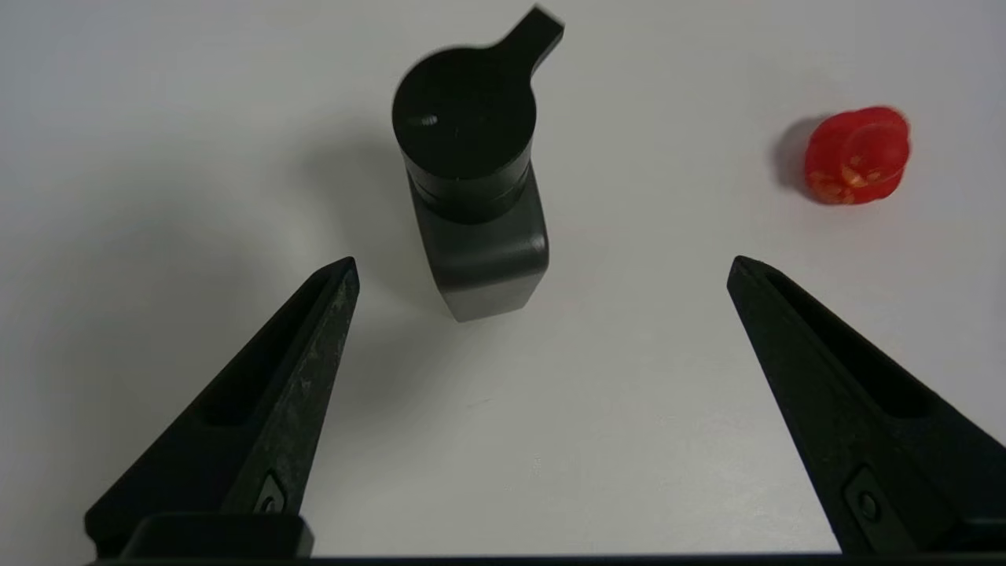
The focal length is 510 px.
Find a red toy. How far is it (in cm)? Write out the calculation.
Position in the image: (857, 148)
Edges: (857, 111), (857, 203)
Size in the image = 203 - 111 = 92 px
True size ≈ 4.2 cm
Depth = focal length * true size / size in the image = 510 * 4.2 / 92 = 23.3 cm
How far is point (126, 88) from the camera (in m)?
0.257
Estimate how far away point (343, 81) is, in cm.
26.1
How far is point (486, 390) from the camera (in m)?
0.242
